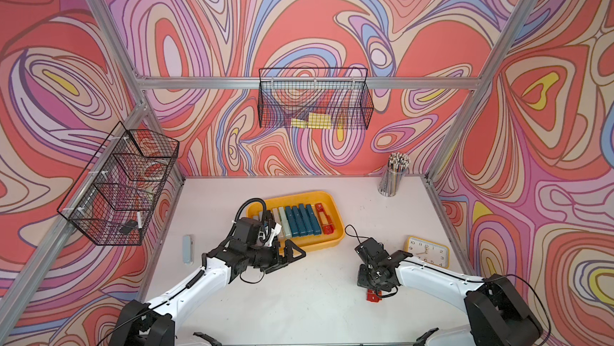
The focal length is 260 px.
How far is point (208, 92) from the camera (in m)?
0.962
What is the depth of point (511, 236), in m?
0.805
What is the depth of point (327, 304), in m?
0.864
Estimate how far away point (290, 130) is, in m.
1.097
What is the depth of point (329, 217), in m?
1.069
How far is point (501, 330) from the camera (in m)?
0.431
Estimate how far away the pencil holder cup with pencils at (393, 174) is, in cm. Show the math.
Physical size ≈ 19.9 cm
Endpoints: (385, 196), (401, 153)
Size in pixels = √((401 - 385)² + (196 - 153)²) = 46 px
Depth = focal length × physical size / size in pixels = 260 × 19.9 / 46 = 112.5 cm
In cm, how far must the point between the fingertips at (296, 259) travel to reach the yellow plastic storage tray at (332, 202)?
34.1
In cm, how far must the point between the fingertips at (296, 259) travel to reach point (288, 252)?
10.2
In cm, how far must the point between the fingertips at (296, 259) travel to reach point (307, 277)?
15.3
